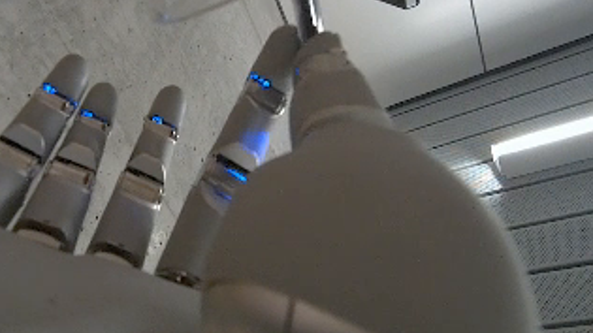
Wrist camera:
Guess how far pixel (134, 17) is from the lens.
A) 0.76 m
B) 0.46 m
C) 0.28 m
A) 0.76 m
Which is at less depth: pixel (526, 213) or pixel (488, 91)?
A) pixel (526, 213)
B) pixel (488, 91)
A) pixel (526, 213)
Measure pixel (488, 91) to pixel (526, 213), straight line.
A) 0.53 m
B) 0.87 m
B) 0.87 m
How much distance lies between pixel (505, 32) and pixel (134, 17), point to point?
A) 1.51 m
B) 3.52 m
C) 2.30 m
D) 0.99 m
C) 2.30 m
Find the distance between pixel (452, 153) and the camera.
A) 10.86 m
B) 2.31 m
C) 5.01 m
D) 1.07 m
B) 2.31 m
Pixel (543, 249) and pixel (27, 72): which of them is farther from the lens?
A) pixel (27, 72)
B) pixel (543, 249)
B) pixel (543, 249)
